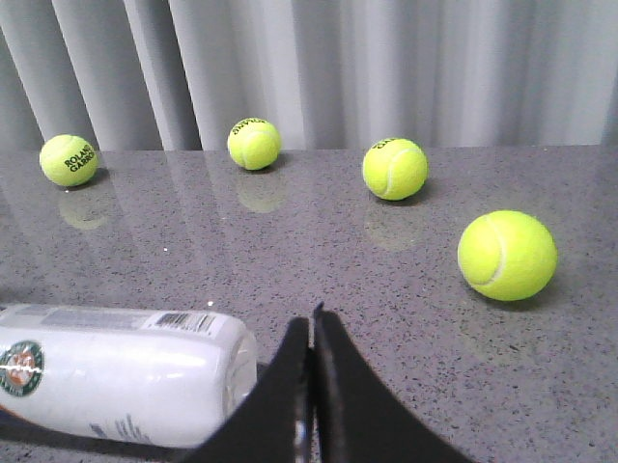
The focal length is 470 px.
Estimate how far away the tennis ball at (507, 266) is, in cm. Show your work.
Actual size ≈ 6.4 cm
Opposite edges: (507, 210), (507, 300)
Size in pixels = 300 − 210 = 90 px
Distance = focal length × actual size ÷ size in pixels = 470 × 6.4 ÷ 90 = 33.4 cm
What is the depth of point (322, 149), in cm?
65.8
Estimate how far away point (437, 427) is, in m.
0.27
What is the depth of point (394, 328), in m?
0.34
